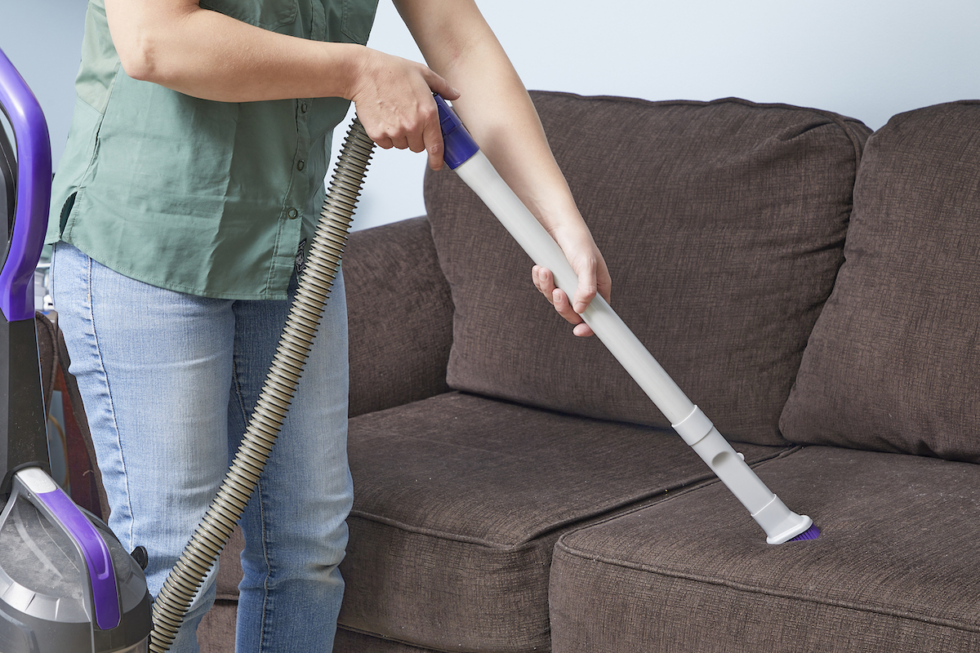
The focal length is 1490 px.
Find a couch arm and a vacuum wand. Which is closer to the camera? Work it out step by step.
Couch arm: pixel (396, 315), depth ≈ 282.3 cm
Vacuum wand: pixel (619, 338), depth ≈ 193.3 cm
Compare the depths: 193.3 < 282.3
Answer: vacuum wand
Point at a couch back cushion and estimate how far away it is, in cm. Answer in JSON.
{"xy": [668, 256], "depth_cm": 255.6}
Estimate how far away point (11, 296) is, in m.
1.471
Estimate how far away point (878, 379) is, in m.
2.339
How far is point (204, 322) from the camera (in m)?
1.830
